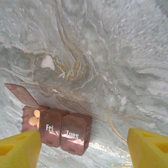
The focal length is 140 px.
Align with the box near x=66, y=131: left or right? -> left
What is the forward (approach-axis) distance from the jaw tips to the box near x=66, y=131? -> around 1.6 inches
